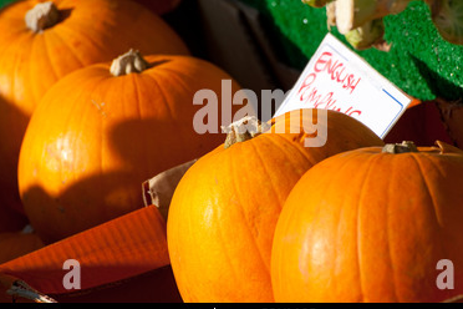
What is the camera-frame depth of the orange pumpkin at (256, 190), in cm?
105.4
